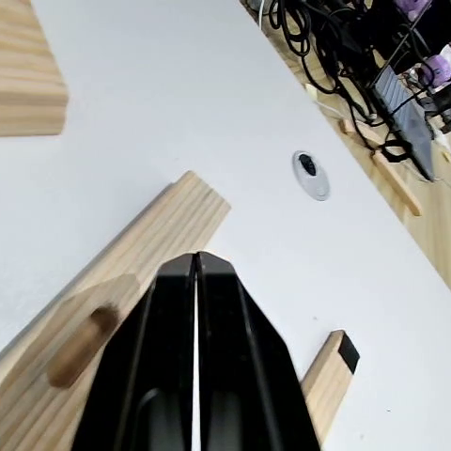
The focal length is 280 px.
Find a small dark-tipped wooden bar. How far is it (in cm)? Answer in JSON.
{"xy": [323, 375], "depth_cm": 18.9}
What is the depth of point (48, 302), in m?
0.122
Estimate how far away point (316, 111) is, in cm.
35.9
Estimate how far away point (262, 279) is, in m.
0.200
